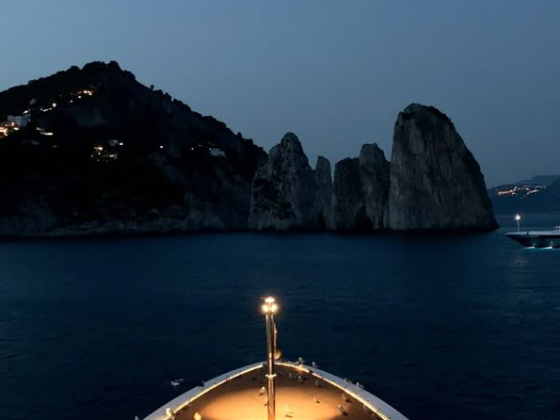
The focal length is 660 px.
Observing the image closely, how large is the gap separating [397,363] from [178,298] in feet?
123

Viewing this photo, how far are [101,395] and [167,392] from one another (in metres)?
3.22

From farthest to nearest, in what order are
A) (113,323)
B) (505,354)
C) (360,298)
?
(360,298) > (113,323) > (505,354)

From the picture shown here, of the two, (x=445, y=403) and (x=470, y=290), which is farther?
(x=470, y=290)

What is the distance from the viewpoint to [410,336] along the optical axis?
47752 mm

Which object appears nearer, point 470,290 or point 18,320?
point 18,320

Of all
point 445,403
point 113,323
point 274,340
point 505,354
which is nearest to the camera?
point 274,340

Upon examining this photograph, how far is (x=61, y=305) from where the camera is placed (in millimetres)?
67902

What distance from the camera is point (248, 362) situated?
4051 cm

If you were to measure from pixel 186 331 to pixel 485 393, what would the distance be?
2508cm

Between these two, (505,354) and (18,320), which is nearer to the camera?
(505,354)

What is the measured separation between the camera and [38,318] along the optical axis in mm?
59481

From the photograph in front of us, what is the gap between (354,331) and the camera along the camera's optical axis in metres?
50.1

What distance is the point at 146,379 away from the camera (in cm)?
3637

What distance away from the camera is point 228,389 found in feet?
73.9

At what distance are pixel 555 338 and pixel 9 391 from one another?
34724mm

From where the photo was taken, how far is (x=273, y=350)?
19.1m

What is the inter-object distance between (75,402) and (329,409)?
17202 millimetres

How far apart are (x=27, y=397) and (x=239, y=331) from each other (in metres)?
19.6

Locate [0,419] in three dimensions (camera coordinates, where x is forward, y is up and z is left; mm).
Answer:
(30284, -9416, 12564)

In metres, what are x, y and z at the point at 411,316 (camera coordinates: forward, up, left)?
(56.73, -9.12, -11.25)

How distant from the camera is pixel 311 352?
43.2m

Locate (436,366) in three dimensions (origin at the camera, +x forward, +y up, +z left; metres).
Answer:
(38.32, -9.02, -9.00)
